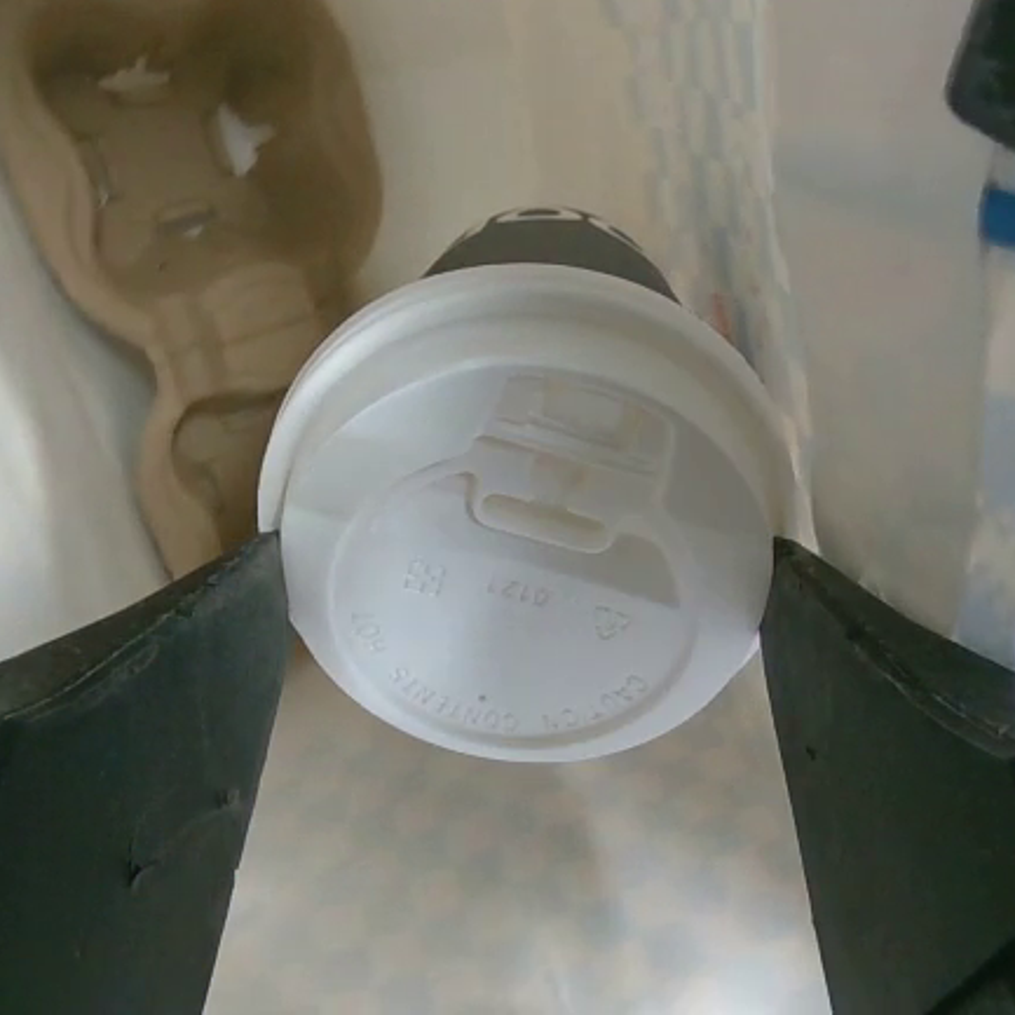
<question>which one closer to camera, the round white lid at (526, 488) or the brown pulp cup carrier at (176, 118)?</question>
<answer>The round white lid.</answer>
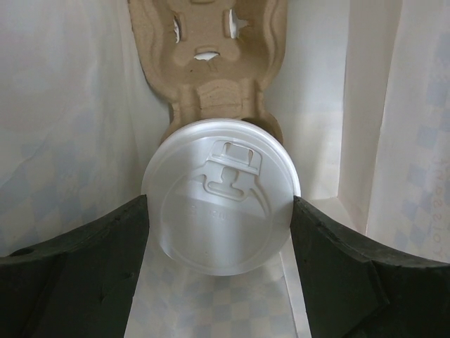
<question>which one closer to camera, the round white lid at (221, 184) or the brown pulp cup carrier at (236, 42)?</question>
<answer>The round white lid.</answer>
